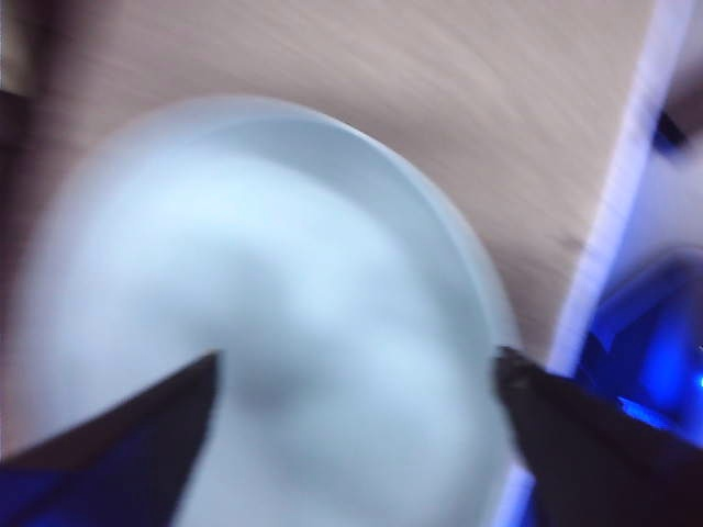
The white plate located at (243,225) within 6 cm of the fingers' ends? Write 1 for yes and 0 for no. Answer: 0
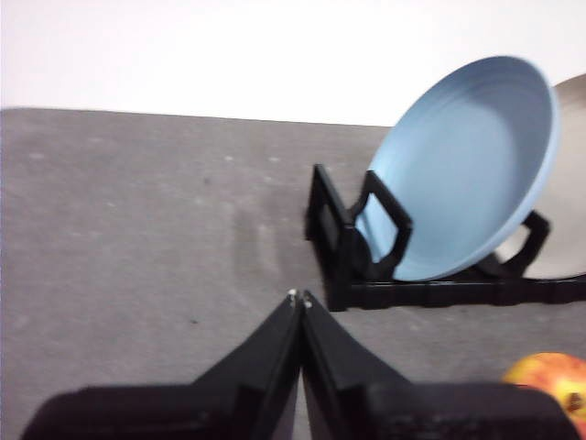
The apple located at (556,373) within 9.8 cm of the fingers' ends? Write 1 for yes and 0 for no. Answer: 0
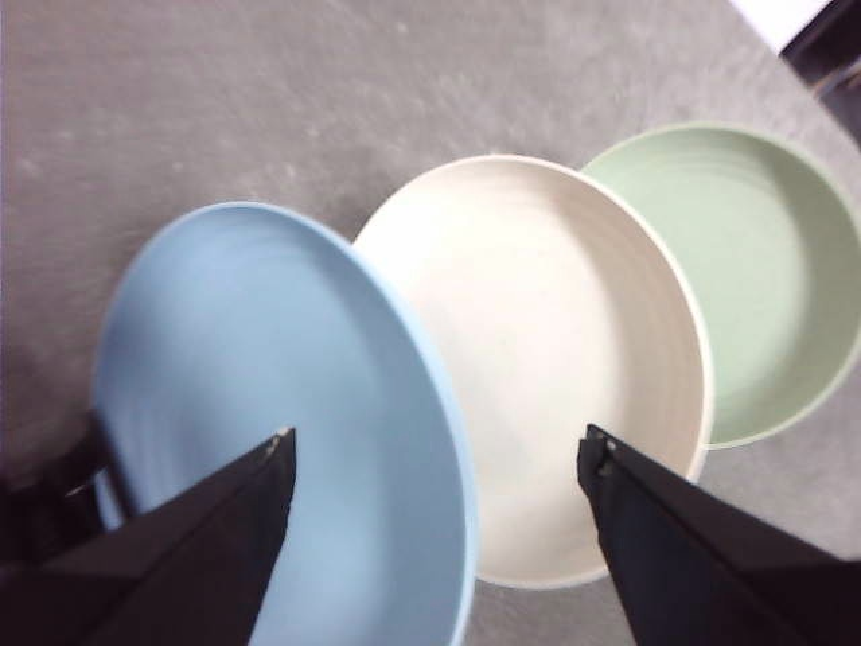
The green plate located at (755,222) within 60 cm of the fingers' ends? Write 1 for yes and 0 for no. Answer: 1
